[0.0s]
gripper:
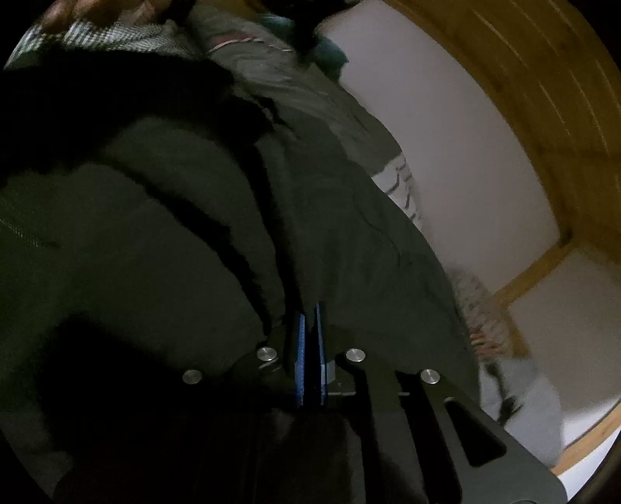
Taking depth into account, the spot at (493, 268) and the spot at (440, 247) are 38.4 cm apart.
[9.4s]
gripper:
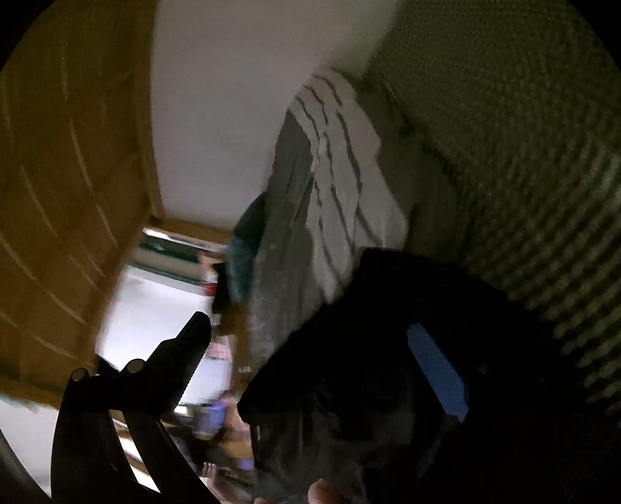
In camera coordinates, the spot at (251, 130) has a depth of 85.1 cm.
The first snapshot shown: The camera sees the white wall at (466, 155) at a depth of 94.5 cm.
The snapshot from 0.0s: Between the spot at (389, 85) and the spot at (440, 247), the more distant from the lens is the spot at (440, 247).
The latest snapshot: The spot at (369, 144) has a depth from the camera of 27.1 cm.
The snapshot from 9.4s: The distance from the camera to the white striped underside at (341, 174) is 30.0 cm.
